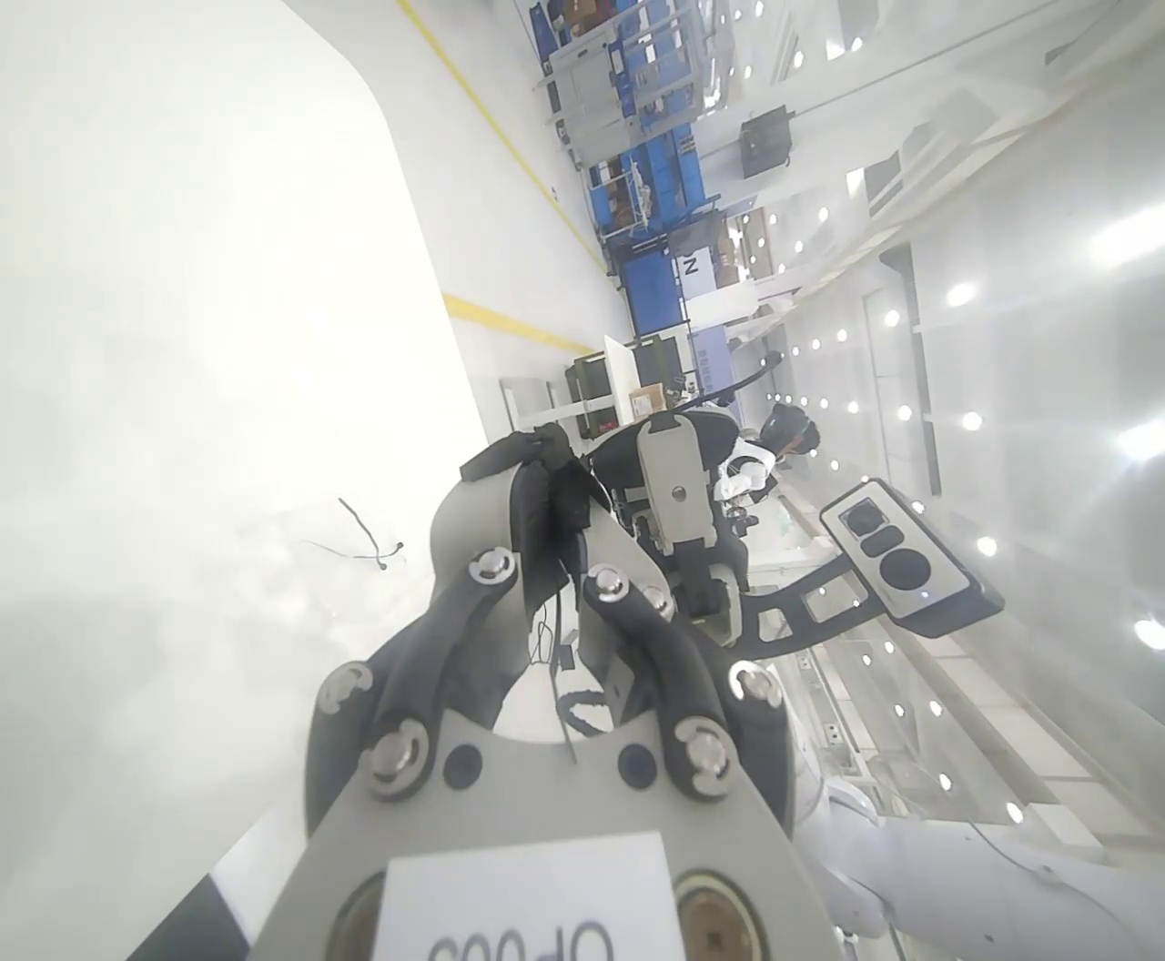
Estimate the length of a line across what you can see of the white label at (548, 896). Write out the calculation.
True span: about 3.2 cm
Endpoints: (385, 896), (673, 896)
Apparent span = 673 - 385 = 288 px
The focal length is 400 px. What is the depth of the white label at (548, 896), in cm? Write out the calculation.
Distance from the camera = focal length * true span / apparent span = 400 * 3.2 / 288 = 4.4 cm
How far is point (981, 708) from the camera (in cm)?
425.8
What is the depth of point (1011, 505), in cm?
415.0
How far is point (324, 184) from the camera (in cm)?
37.1
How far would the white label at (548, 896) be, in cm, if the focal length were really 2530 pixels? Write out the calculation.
Distance from the camera = focal length * true span / apparent span = 2530 * 3.2 / 288 = 28.1 cm
